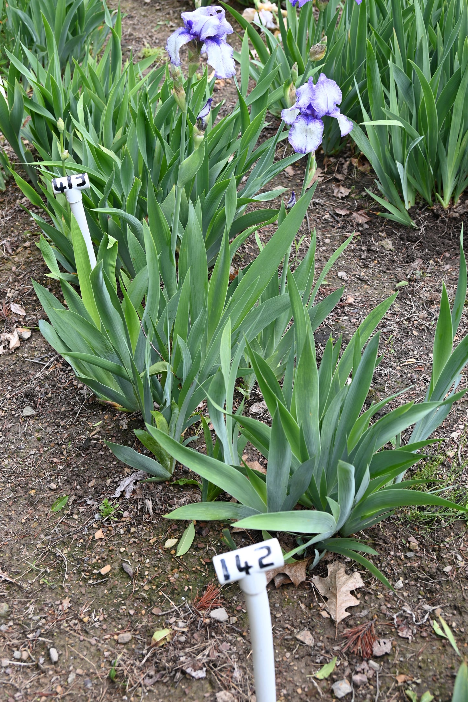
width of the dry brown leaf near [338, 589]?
0.07 meters
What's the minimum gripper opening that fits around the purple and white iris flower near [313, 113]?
0.10 meters
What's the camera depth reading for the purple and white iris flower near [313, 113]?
1.28 meters
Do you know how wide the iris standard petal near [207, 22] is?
0.06 meters
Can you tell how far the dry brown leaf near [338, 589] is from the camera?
1.18 meters
